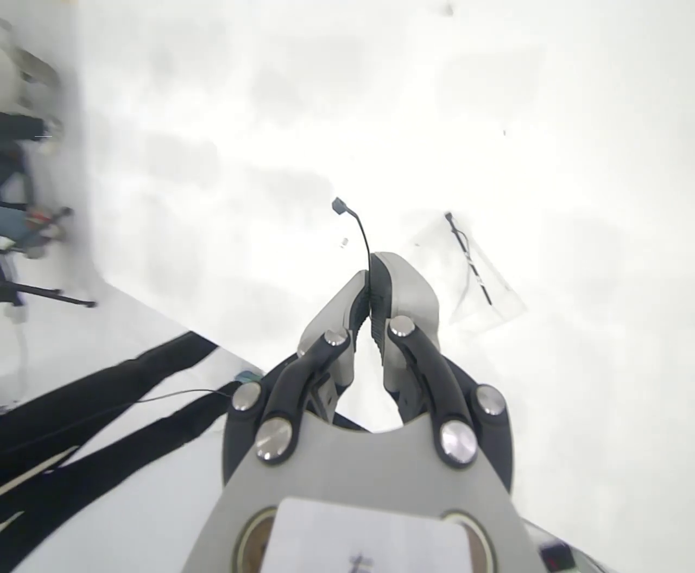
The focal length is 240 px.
the spot at <96, 343> further than 60 inches from cam
Yes or no? Answer: Yes
camera to the spot at <263, 46> distance pls
Reply in plain English. Answer: The spot at <263, 46> sits 9.9 inches from the camera.
Estimate the real-world distance between the spot at <519, 415> and the spot at <520, 43>. Reply in plain English. Answer: Taking depth into account, the spot at <519, 415> and the spot at <520, 43> are 11.8 inches apart.
What's the z-distance of the spot at <520, 43> from the camera? Reply in plain English. Answer: The distance between the lens and the spot at <520, 43> is 7.0 inches.
